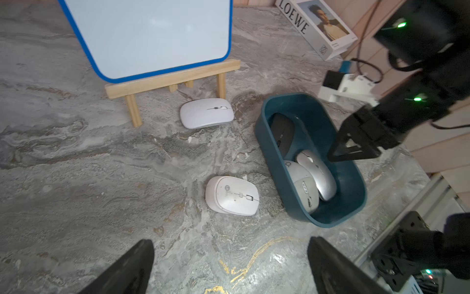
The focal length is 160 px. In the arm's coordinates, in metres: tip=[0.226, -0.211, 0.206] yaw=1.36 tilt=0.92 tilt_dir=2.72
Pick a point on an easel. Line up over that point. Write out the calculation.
Easel: at (172, 79)
Going straight down, the gripper lands at: (199, 234)
Gap right in the picture: about -0.064 m
Gap up in the picture: about 0.207 m
Picture right, in the arm's axes = (cos(yaw), sin(yaw)) = (cos(1.36), sin(1.36)) = (0.209, 0.978)
Picture up, in the arm's axes = (-sin(yaw), cos(yaw)) = (-0.978, 0.209)
Move = gap right * picture right + gap up * picture up = -0.064 * (0.209, 0.978) + 0.207 * (-0.978, 0.209) = (-0.216, -0.019) m
Target = tip + move = (0.226, -0.211) + (-0.216, -0.019) = (0.010, -0.230) m
Length of the move = sqrt((-0.216)^2 + (-0.019)^2) = 0.217 m
Lined up already (within 0.02 m)? 0.217 >= 0.02, so no
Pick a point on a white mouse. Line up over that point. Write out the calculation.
White mouse: at (233, 196)
Going straight down, the gripper lands at: (199, 234)
Gap right in the picture: about 0.050 m
Gap up in the picture: about 0.055 m
Picture right, in the arm's axes = (cos(yaw), sin(yaw)) = (cos(1.36), sin(1.36)) = (0.209, 0.978)
Picture up, in the arm's axes = (-sin(yaw), cos(yaw)) = (-0.978, 0.209)
Move = gap right * picture right + gap up * picture up = 0.050 * (0.209, 0.978) + 0.055 * (-0.978, 0.209) = (-0.043, 0.060) m
Target = tip + move = (0.226, -0.211) + (-0.043, 0.060) = (0.183, -0.151) m
Length of the move = sqrt((-0.043)^2 + 0.060^2) = 0.074 m
Lined up already (within 0.02 m)? 0.074 >= 0.02, so no
